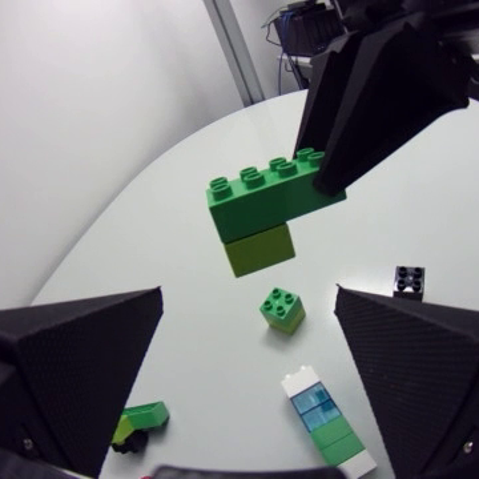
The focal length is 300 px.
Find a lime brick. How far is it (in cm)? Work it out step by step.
Pixel: (260, 249)
Edge pixels: (230, 261), (291, 240)
Apparent size = √((291 − 230)² + (261 − 240)²) = 65 px
True size ≈ 3.1 cm
Distance = focal length × true size ÷ apparent size = 300 × 3.1 ÷ 65 = 14.3 cm
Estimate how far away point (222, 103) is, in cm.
114.8
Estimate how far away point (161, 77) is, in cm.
86.4
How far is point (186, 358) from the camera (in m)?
0.33
